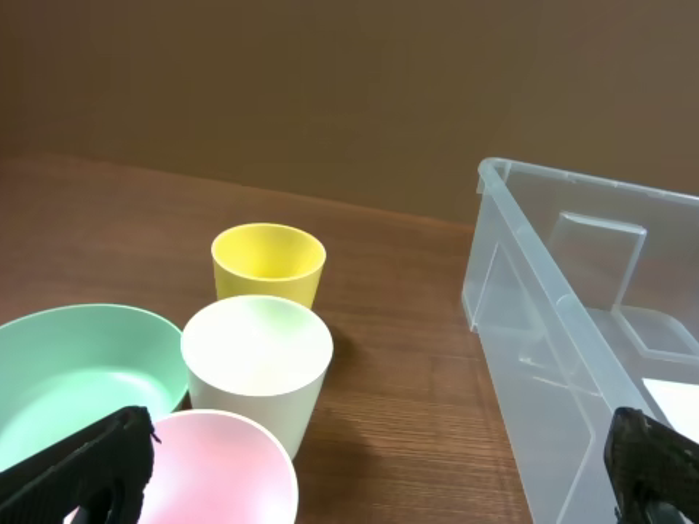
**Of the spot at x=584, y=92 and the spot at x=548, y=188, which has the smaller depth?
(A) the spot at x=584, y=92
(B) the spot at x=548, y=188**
(B) the spot at x=548, y=188

